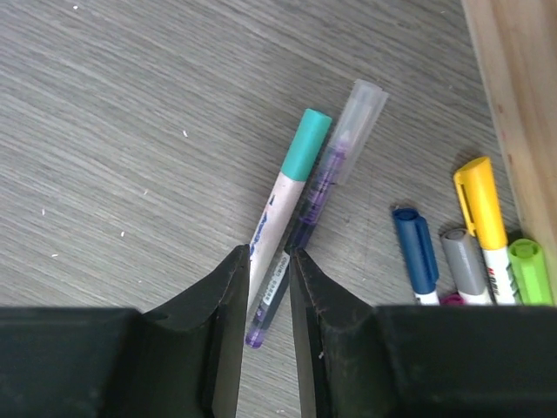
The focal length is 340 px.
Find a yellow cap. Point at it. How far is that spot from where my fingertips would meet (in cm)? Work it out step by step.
Where the fingertips would meet: at (268, 254), depth: about 14.9 cm
Yellow cap: at (474, 182), depth: about 14.5 cm
Ahead = object depth - fingertip depth = 14.5 - 14.9 = -0.4 cm
Right of the fingertips: about 8.8 cm
Down from the fingertips: about -3.1 cm
Total distance = sqrt(ahead^2 + right^2 + down^2) = sqrt((-0.4)^2 + 8.8^2 + (-3.1)^2) = 9.3 cm
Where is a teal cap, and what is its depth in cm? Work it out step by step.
Position in the image: (314, 125)
Edges: (291, 179), (320, 112)
Apparent size = sqrt((320 - 291)^2 + (179 - 112)^2) = 73 px
Actual size: about 3.0 cm
Depth = focal length * actual size / apparent size = 340 * 3.0 / 73 = 14.0 cm
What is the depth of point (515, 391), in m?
0.029
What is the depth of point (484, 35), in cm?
12.9
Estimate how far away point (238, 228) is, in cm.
17.0
